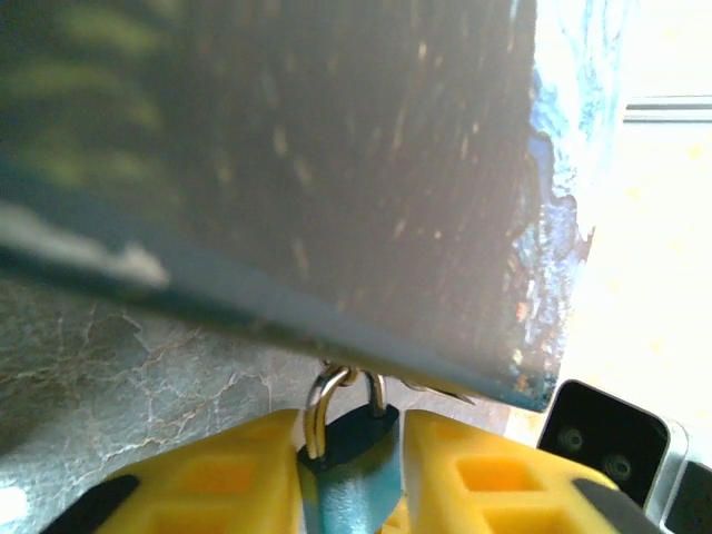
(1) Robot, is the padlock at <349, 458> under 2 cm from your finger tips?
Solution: Yep.
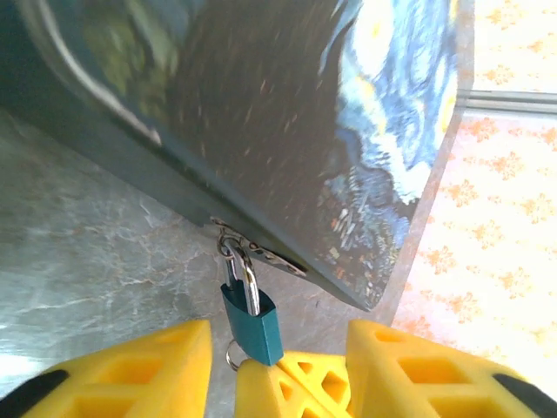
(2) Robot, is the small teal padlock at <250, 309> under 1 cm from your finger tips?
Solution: Nope.
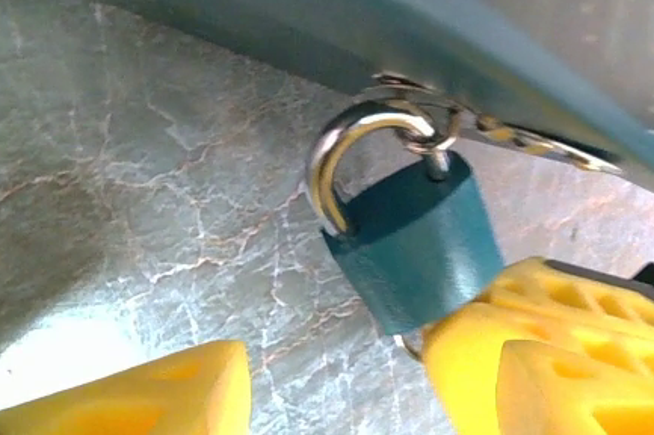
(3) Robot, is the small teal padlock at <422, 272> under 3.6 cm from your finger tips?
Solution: Yep.
